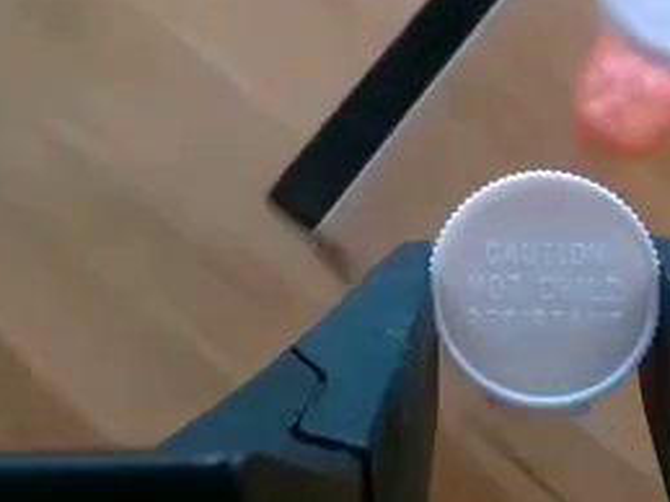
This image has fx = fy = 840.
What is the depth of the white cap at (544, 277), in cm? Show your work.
True size ≈ 2.7 cm
Opposite edges: (544, 172), (544, 407)
Size in the image = 407 − 172 = 235 px
Distance from the camera = focal length × true size ÷ size in the image = 840 × 2.7 ÷ 235 = 9.7 cm
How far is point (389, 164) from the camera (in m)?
0.193
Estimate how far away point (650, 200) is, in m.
0.193
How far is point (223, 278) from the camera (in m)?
0.333
